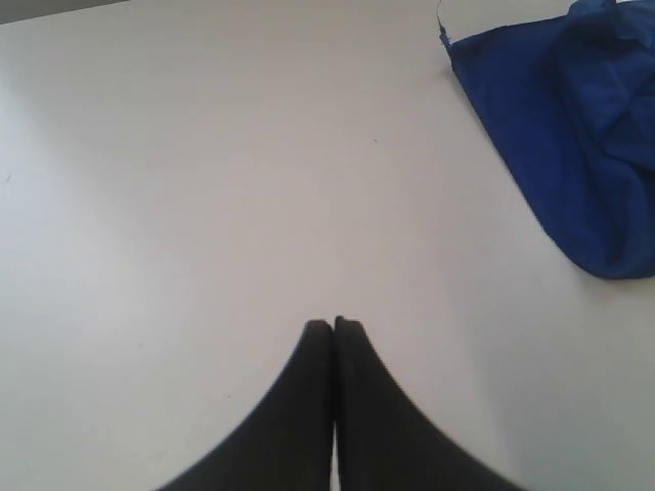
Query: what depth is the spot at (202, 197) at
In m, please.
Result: 0.482 m
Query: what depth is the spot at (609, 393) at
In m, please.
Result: 0.345 m
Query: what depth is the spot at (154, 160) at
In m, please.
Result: 0.518 m
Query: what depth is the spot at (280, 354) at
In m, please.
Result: 0.380 m
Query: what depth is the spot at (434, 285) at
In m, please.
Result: 0.404 m
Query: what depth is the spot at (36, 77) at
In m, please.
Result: 0.616 m
